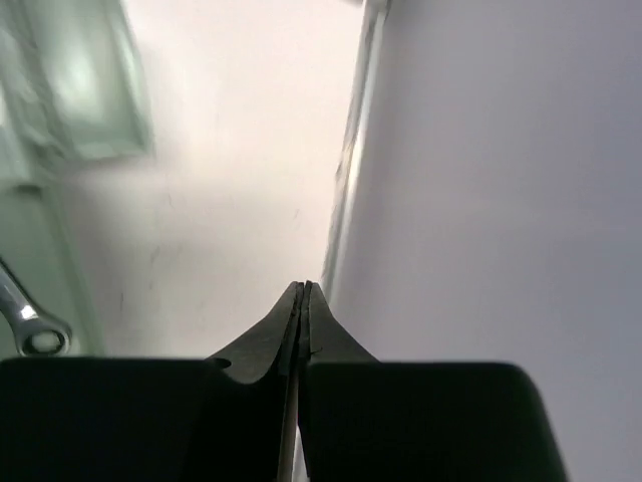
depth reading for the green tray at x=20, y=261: 280 mm
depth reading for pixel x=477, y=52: 319 mm
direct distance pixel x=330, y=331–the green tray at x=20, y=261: 286 mm
